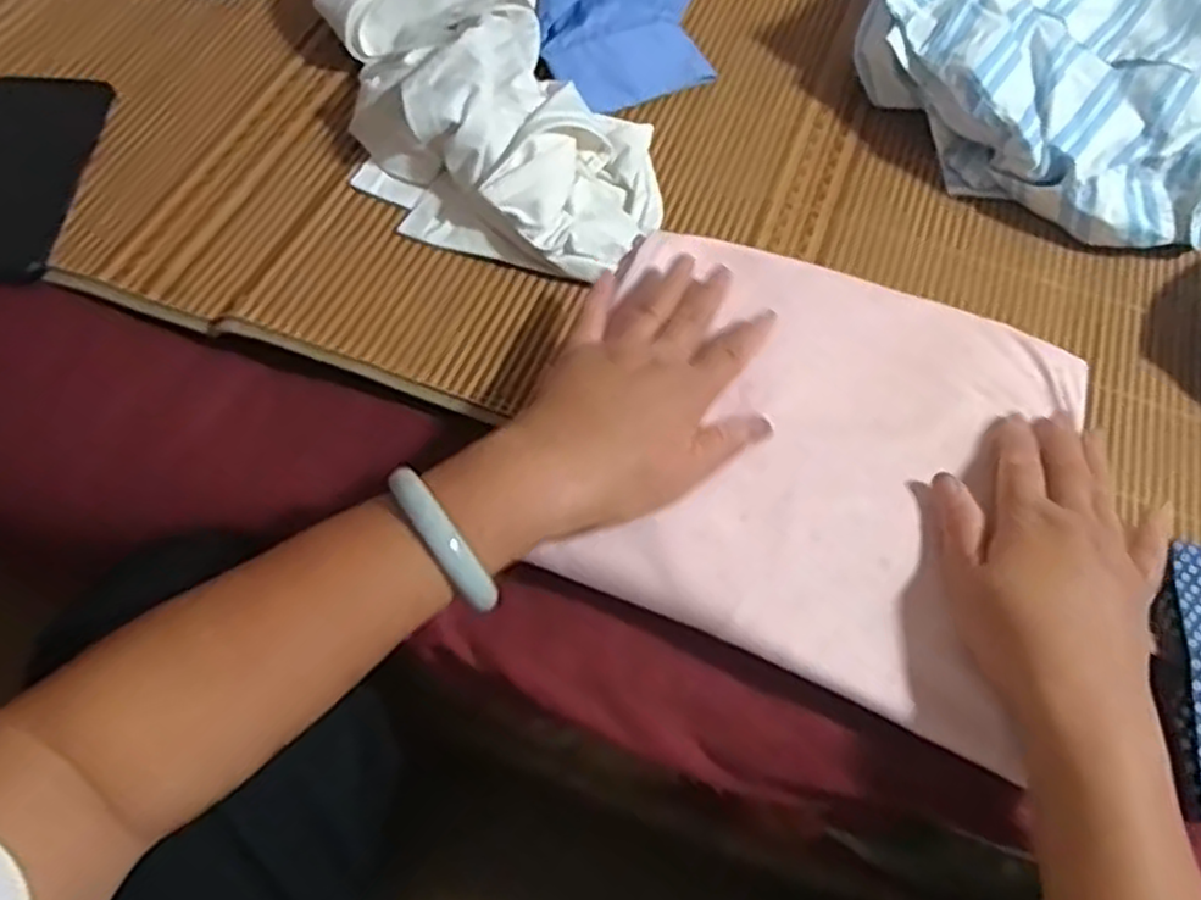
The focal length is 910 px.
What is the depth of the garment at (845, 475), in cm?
49.6
